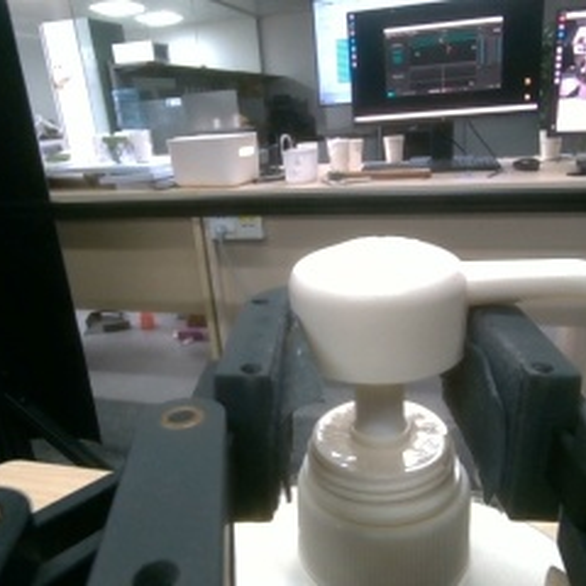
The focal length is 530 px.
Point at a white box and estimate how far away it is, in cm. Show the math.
Pixel: (213, 159)
Edges: (173, 163), (258, 158)
Span in the image = sqrt((258 - 173)^2 + (163 - 158)^2) = 85 px
Physical span ≈ 26.2 cm
Distance = focal length * physical span / span in the image = 530 * 26.2 / 85 = 163.4 cm
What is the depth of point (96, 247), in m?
1.787
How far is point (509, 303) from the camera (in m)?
0.093
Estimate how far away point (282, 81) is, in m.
3.928
